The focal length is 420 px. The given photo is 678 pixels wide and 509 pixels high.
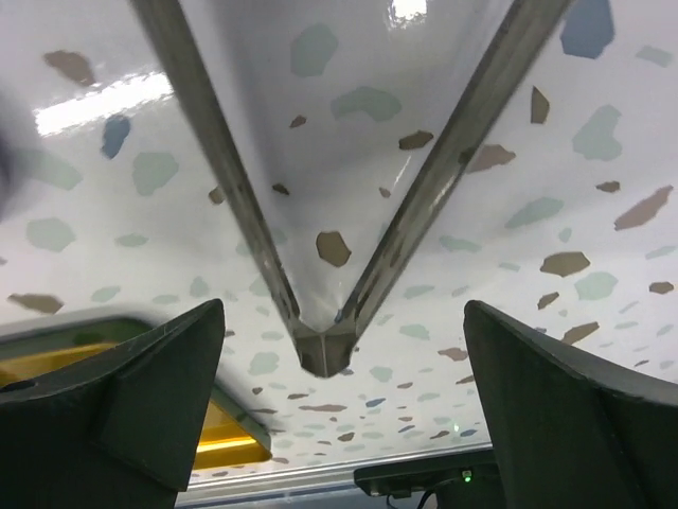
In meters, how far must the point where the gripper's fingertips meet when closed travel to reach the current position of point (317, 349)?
0.06

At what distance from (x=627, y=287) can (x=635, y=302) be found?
16mm

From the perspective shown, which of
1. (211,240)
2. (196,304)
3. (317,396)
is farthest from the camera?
(317,396)

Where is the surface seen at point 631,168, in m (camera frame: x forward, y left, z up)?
(0.139, -0.096, 0.031)

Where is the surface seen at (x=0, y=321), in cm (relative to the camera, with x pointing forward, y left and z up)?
(18.2, 15.4, -2.7)

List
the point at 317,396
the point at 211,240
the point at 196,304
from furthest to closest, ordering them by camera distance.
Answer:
1. the point at 317,396
2. the point at 196,304
3. the point at 211,240

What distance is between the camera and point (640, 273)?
0.18 metres

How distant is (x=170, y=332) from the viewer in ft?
0.36

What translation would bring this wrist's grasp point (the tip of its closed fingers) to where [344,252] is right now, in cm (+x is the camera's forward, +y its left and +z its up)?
(1.3, 0.0, 2.1)

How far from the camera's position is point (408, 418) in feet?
0.97

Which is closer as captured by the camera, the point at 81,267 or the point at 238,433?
the point at 81,267

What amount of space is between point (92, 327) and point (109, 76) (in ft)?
0.40

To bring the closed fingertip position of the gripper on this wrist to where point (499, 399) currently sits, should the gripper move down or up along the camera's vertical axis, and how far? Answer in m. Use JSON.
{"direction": "down", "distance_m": 0.021}

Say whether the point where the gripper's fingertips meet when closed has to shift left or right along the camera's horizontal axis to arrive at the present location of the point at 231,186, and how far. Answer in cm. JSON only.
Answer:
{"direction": "left", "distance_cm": 3.5}

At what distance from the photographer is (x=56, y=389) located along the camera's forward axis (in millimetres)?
70

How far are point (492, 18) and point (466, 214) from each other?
6.6 cm

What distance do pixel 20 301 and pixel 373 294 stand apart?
0.15m

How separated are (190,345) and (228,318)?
7.4cm

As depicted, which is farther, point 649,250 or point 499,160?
point 649,250

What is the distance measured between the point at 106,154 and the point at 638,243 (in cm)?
19.7

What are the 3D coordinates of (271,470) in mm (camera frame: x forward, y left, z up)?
(372, 68, -188)

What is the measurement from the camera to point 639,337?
22.7 cm

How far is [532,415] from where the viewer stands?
9.6 cm

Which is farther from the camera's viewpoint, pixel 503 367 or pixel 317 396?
pixel 317 396

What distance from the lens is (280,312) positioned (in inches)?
7.34

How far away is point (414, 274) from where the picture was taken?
0.17 metres

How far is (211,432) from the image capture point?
0.972 feet
